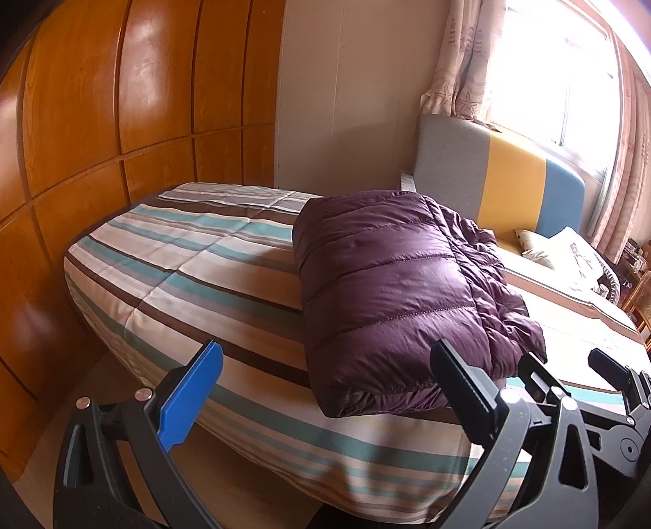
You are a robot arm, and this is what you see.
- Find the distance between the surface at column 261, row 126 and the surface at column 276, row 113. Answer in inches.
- around 7.9 in
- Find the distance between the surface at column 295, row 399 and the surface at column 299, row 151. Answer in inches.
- around 64.5 in
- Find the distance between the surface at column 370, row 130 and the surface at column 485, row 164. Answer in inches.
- around 28.0 in
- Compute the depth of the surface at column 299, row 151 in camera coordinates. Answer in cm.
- around 157.7 cm
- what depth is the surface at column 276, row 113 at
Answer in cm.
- around 147.9 cm
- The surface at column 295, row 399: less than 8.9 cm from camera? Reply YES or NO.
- NO
